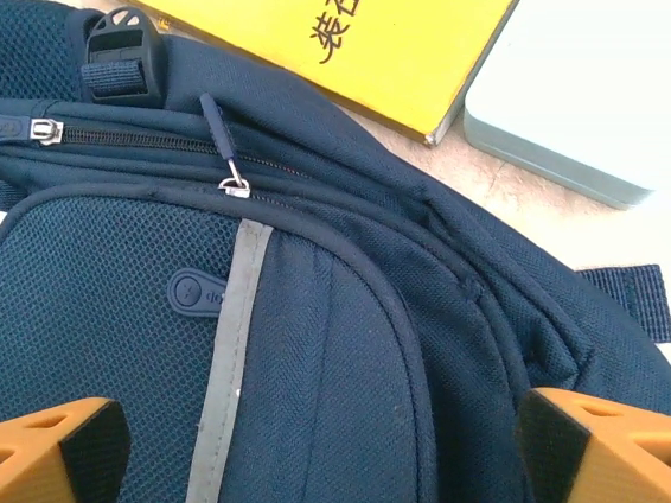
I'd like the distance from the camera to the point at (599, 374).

It's 11.4 centimeters away.

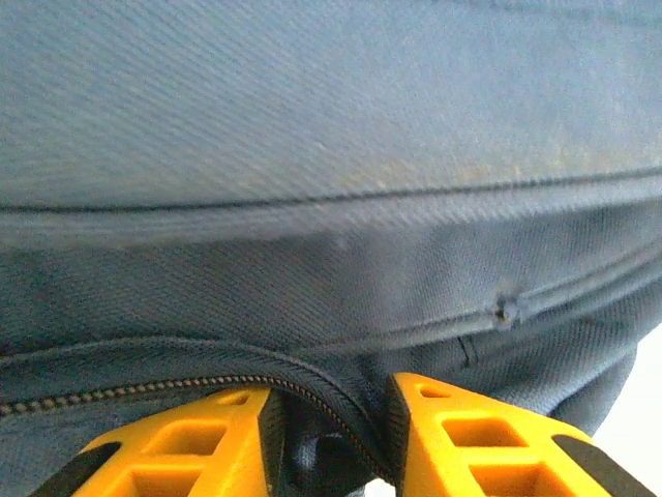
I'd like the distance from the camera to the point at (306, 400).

It's 7.9 centimeters away.

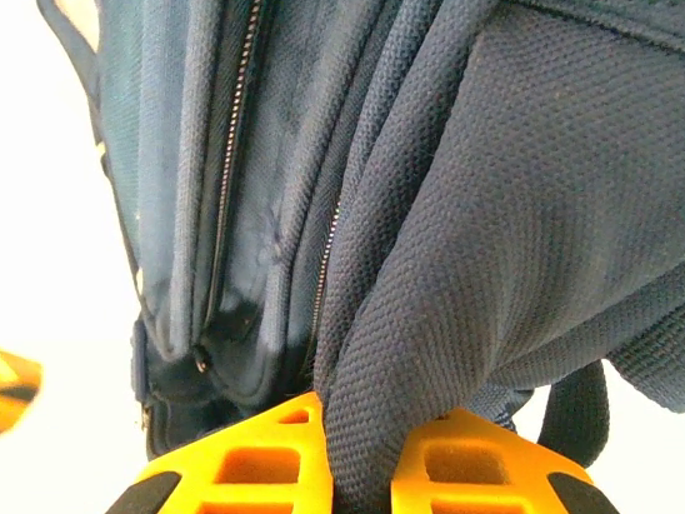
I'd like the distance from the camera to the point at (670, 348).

It's 8.1 centimeters away.

